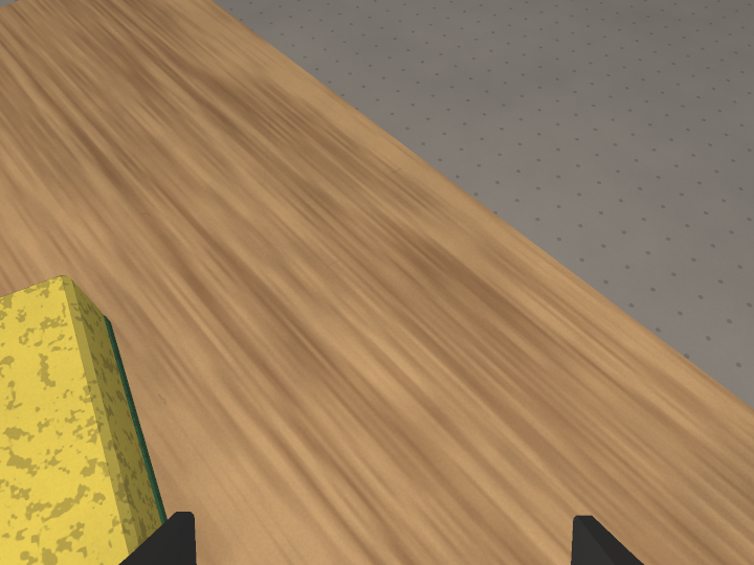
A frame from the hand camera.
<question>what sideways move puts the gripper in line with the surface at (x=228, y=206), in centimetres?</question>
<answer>6.6 cm left, more or less.</answer>
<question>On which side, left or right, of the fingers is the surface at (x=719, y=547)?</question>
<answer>The answer is right.</answer>
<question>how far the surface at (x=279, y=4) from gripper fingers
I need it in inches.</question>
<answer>Looks like 11.8 in.</answer>
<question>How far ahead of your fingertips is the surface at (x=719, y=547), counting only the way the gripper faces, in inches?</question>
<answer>Something like 1.1 in.</answer>
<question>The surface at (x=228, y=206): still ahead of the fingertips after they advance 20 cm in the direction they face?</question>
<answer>no</answer>
